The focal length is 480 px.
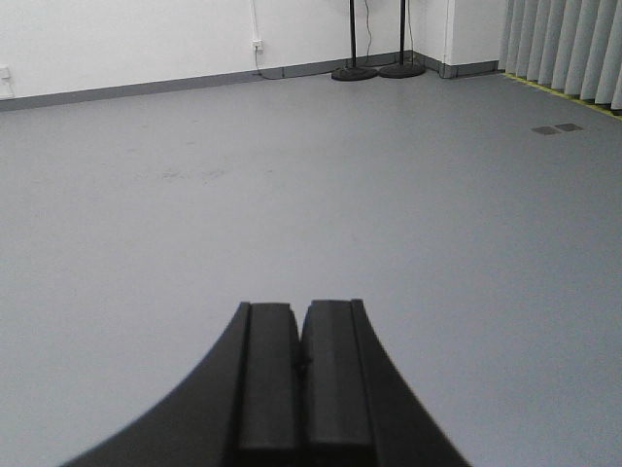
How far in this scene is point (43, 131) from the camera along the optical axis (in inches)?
130.65

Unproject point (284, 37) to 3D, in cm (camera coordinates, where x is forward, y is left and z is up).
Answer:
(398.8, 13.2, 147.2)

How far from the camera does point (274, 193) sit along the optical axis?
217.0 cm

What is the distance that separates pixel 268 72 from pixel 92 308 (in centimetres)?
300.2

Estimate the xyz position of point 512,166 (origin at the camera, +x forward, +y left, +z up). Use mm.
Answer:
(2201, -971, 219)

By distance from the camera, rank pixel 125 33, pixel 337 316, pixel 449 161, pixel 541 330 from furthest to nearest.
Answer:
pixel 125 33 → pixel 449 161 → pixel 541 330 → pixel 337 316

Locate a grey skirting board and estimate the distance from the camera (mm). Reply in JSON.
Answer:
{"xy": [147, 88], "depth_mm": 4009}

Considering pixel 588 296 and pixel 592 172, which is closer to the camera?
pixel 588 296

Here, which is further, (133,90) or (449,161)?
(133,90)

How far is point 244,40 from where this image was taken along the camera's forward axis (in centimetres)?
395.9

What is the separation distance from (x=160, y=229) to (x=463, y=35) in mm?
2685

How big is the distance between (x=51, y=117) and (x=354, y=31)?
243.8 centimetres

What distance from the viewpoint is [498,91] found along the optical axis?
323.4 centimetres

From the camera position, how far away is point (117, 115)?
351.5 centimetres

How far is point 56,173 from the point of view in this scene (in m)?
2.60

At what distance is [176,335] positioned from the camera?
140.4cm

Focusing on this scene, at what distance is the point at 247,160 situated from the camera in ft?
8.36

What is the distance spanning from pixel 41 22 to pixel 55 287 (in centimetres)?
288.2
